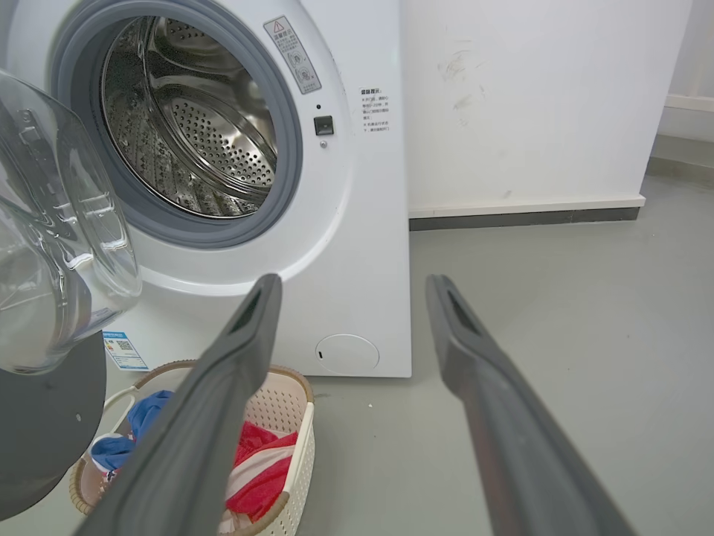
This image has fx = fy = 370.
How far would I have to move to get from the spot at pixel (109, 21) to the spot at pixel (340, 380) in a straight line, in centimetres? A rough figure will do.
65 centimetres.
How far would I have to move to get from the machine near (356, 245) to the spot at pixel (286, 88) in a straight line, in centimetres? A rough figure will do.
22 centimetres.
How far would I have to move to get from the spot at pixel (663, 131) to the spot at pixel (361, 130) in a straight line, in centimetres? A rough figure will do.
149 centimetres.
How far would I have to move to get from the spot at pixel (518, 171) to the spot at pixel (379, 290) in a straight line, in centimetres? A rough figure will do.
69 centimetres.
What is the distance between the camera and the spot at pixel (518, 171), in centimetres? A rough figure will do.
103 centimetres.
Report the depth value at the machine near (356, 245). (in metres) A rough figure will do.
0.52 metres.
